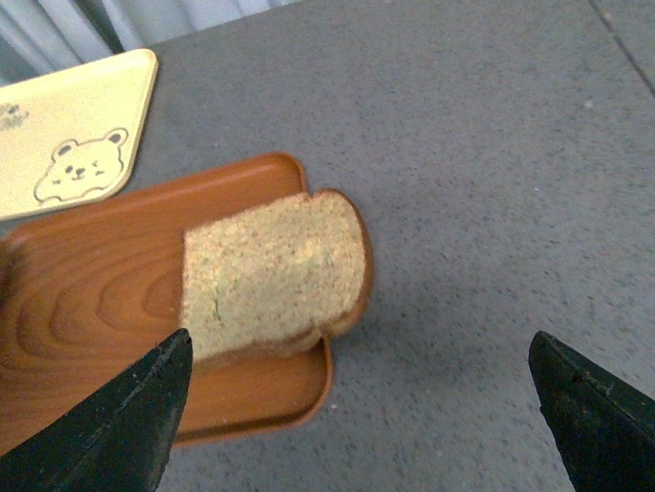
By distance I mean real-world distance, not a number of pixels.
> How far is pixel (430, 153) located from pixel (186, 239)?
About 206 mm.
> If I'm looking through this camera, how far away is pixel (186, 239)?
About 318 mm.
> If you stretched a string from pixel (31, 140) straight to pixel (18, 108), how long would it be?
About 85 mm.
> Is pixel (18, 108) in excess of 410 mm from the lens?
Yes.
